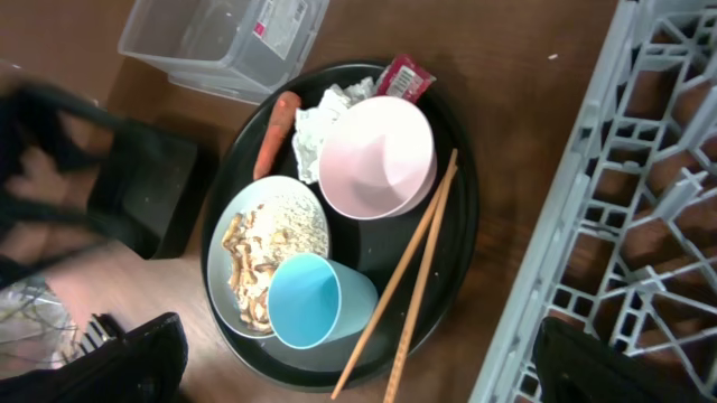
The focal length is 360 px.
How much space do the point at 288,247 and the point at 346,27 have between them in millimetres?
297

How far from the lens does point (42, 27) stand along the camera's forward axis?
2.771 ft

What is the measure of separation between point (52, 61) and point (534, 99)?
106.8cm

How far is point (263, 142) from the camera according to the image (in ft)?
1.52

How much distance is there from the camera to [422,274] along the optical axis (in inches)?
12.49

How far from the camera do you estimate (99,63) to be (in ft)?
2.71

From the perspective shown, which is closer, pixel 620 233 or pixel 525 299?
pixel 525 299

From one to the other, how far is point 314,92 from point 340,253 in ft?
0.69

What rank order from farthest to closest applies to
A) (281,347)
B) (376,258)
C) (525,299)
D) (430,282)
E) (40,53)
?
(40,53), (281,347), (376,258), (430,282), (525,299)

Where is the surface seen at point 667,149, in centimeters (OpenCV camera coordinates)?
(21.8, -3.6, 25.2)

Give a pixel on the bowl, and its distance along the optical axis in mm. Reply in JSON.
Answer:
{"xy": [376, 157], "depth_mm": 388}

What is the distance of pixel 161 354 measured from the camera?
0.276 feet

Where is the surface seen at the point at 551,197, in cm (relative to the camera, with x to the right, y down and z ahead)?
(11.3, -0.2, 20.7)

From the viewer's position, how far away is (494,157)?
1.095 ft

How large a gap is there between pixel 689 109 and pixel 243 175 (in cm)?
46.1

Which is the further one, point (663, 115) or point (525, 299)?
point (663, 115)

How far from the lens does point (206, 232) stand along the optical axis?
19.58 inches

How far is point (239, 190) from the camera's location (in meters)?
0.50
